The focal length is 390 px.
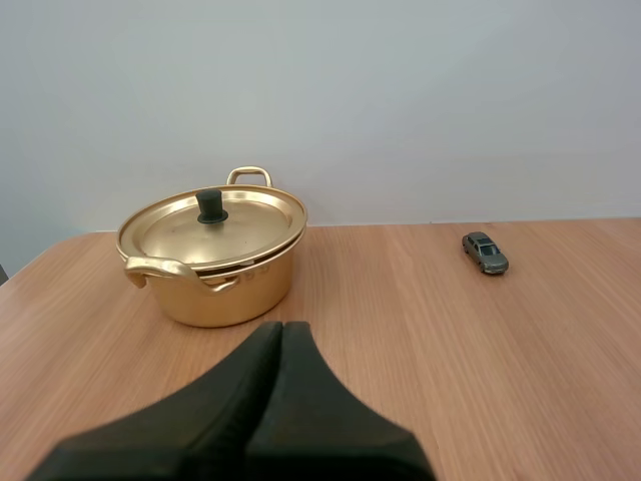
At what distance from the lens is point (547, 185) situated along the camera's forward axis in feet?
1.577

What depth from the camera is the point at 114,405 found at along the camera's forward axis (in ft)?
0.901

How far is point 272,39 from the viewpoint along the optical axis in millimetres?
400

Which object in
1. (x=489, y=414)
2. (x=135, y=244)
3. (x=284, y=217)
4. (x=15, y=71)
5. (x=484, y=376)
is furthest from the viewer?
(x=15, y=71)

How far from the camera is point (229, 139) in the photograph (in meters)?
0.455

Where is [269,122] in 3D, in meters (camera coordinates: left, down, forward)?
(0.066, -0.133, 0.444)

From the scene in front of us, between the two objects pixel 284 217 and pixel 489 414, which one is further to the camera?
pixel 284 217

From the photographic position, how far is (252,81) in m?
0.421

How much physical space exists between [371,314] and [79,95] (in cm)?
39.7

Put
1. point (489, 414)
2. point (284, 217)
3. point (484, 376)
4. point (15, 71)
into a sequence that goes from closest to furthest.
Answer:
1. point (489, 414)
2. point (484, 376)
3. point (284, 217)
4. point (15, 71)

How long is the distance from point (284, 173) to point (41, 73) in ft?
0.927

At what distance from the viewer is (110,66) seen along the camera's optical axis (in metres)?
0.414

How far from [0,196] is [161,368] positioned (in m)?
0.377

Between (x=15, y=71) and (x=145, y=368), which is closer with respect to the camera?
(x=145, y=368)

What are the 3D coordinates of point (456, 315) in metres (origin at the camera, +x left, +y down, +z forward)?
(-0.114, 0.067, 0.346)

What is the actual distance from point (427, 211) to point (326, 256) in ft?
0.493

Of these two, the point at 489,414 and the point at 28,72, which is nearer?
the point at 489,414

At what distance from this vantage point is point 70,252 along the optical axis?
0.474 meters

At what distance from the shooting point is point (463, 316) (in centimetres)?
34.4

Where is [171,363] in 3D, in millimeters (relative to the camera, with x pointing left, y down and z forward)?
(124, 98, 308)

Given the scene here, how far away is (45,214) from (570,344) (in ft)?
1.997

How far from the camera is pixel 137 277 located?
294 mm

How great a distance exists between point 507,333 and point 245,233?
0.236 metres
